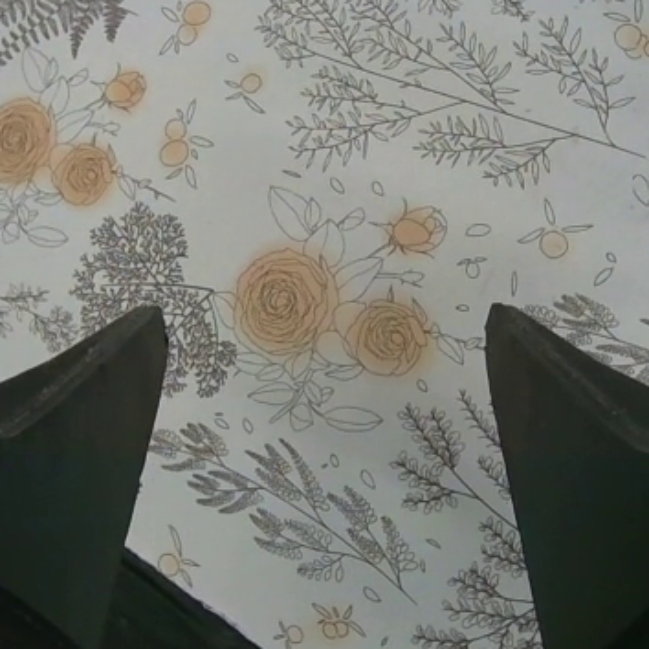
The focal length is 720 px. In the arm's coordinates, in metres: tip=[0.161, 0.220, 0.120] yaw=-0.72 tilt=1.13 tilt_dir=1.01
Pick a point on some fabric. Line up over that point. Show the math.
Fabric: pixel (319, 68)
Going straight down, the gripper lands at: (422, 355)
Error right in the image ≈ -0.037 m
Error up in the image ≈ 0.110 m
Image right, in the arm's axes = (cos(yaw), sin(yaw)) = (cos(-0.72), sin(-0.72)) = (0.752, -0.659)
Image up, in the arm's axes = (-sin(yaw), cos(yaw)) = (0.659, 0.752)
Move = error right · image right + error up · image up = -0.037 · (0.752, -0.659) + 0.110 · (0.659, 0.752) = (0.045, 0.107) m
Target = tip + move = (0.161, 0.220) + (0.045, 0.107) = (0.206, 0.327) m
Length of the move = √(0.045² + 0.107²) = 0.116 m
Lined up already (within 0.02 m)? 0.116 ≥ 0.02, so no
